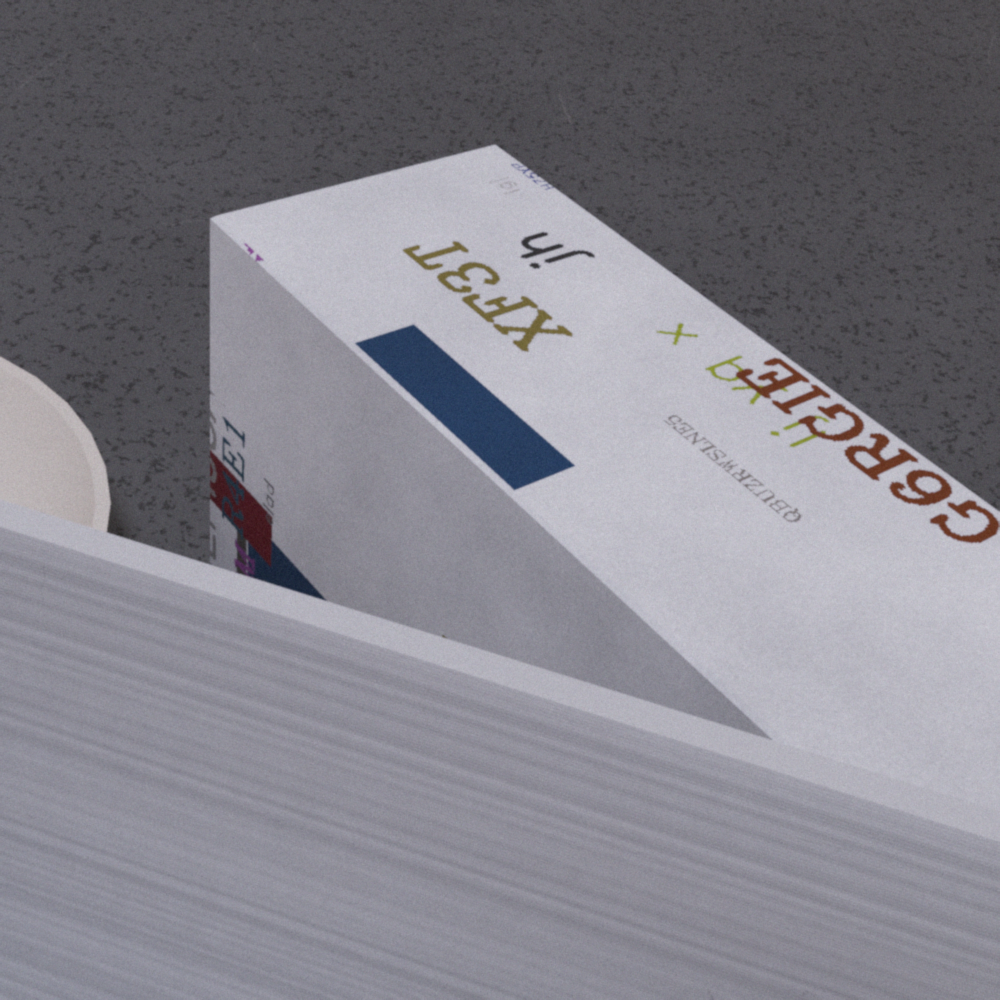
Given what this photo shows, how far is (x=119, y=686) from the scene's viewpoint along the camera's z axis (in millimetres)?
212

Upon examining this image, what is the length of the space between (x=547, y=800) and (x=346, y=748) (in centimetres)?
2.7

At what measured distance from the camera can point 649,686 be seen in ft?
0.759

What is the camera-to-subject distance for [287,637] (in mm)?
196

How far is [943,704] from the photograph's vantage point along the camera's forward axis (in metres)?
0.220

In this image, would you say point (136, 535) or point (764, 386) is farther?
point (136, 535)

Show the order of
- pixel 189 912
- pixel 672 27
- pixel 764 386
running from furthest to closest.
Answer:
pixel 672 27 > pixel 764 386 > pixel 189 912

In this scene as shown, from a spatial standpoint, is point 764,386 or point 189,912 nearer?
point 189,912

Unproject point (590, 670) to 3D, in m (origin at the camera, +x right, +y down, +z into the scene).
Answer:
(0.014, 0.026, 0.243)

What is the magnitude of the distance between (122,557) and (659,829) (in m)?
0.074

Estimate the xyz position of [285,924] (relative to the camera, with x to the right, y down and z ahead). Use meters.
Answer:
(-0.031, 0.061, 0.232)

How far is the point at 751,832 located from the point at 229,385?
6.31 inches

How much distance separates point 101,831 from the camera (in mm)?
233

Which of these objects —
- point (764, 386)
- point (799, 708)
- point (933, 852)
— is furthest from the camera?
point (764, 386)

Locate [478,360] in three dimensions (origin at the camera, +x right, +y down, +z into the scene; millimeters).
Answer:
(-4, -23, 270)

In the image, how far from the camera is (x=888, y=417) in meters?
0.452

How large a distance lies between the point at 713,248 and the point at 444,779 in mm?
339

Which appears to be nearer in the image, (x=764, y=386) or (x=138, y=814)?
(x=138, y=814)

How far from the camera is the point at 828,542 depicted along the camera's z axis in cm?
24.4

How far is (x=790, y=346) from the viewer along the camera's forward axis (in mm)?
474

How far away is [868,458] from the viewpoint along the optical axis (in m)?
0.262

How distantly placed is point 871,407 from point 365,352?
226 millimetres

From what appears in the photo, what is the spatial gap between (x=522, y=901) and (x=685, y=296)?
0.125 metres
